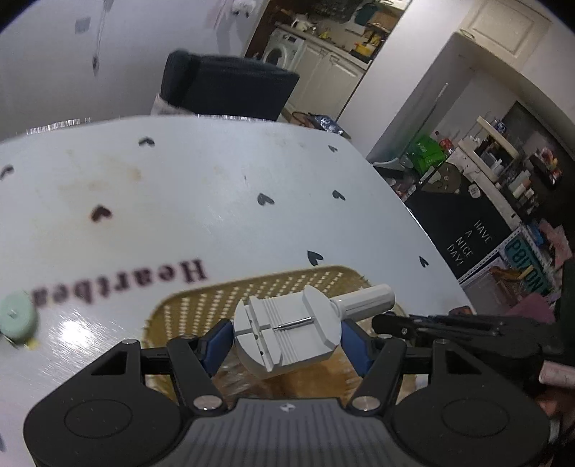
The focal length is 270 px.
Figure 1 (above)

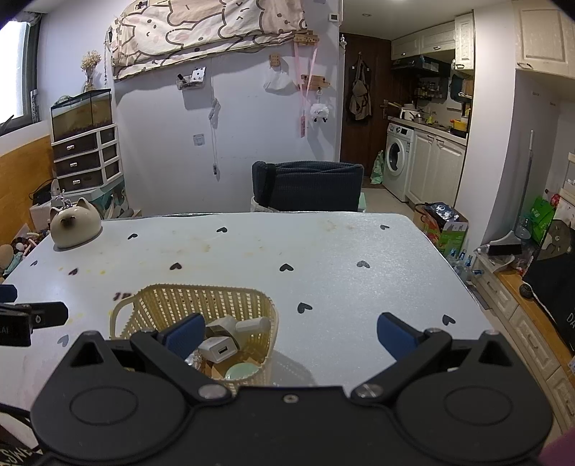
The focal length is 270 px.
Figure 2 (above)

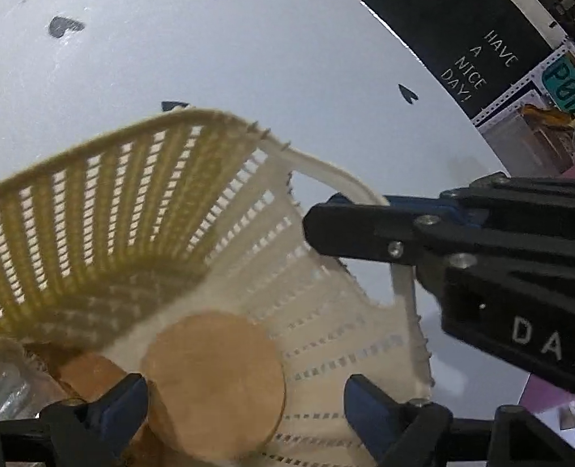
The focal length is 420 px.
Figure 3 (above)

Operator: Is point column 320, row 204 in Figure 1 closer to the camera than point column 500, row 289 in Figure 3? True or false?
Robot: False
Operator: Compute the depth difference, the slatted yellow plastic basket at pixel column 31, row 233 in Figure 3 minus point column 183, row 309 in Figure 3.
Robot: Around -78 mm
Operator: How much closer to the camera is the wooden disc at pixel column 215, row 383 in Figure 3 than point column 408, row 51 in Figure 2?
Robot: 1955 mm
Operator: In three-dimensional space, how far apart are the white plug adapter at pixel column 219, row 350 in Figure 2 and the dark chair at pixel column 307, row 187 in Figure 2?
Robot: Around 663 mm
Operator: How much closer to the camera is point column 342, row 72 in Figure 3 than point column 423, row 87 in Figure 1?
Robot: 893 mm
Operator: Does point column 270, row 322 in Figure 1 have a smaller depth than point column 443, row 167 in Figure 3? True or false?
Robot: True
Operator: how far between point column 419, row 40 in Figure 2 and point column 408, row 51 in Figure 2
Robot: Around 272 mm
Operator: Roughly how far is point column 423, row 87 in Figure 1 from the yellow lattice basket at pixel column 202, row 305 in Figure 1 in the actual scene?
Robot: Around 1830 mm
